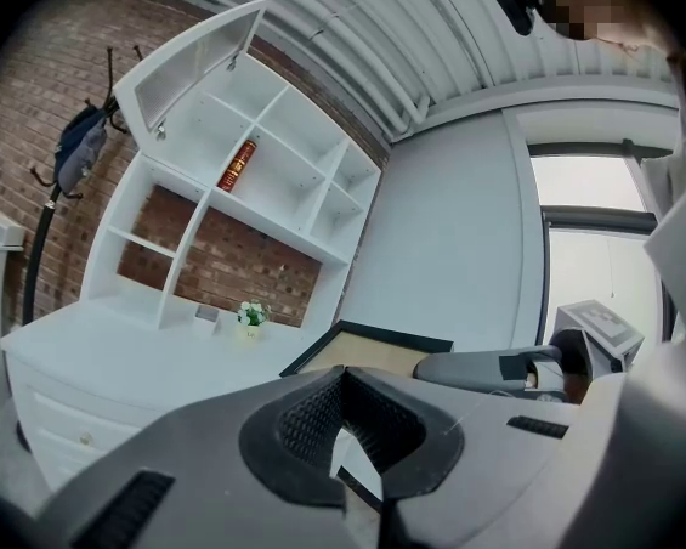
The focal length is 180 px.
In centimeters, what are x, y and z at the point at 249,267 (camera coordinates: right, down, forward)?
(-50.4, -3.9, 93.2)

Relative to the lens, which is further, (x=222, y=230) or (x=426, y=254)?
(x=426, y=254)

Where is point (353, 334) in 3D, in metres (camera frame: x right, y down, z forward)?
(0.014, 0.075, 0.223)

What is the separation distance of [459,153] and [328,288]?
4.558 ft

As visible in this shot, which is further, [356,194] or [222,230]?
[356,194]

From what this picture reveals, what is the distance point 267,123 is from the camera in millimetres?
818

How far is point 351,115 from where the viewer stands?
1320 mm

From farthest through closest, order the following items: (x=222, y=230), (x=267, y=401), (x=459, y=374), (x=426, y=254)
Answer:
(x=426, y=254) → (x=222, y=230) → (x=459, y=374) → (x=267, y=401)

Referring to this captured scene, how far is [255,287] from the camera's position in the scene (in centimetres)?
96.0

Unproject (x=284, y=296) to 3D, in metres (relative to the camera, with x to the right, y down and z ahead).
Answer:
(-0.352, 0.135, 1.077)

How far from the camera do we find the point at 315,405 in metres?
0.07

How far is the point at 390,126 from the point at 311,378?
1916mm

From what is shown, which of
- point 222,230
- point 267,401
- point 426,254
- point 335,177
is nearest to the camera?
point 267,401

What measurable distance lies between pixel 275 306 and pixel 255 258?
30.6cm

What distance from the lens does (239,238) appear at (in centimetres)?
88.5

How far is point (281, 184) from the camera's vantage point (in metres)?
0.94

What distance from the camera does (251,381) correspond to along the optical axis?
1.506 feet

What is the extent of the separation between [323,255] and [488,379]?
937 millimetres

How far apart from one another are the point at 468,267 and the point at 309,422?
1.05 metres

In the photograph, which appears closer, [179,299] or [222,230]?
[179,299]

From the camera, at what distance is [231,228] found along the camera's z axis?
85.0cm

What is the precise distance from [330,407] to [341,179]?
4.413 feet

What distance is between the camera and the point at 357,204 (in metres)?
0.99
